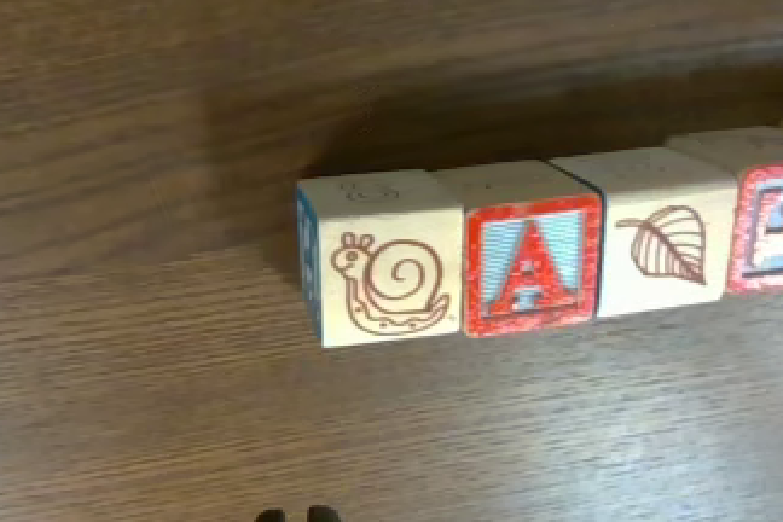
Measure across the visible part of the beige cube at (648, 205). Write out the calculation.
Actual size ≈ 3.8 cm
Edge pixels: (640, 147), (662, 307)
Apparent size = √((662 - 640)² + (307 - 147)²) = 162 px
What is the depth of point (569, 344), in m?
0.212
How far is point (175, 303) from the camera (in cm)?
19.1
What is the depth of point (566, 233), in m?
0.165
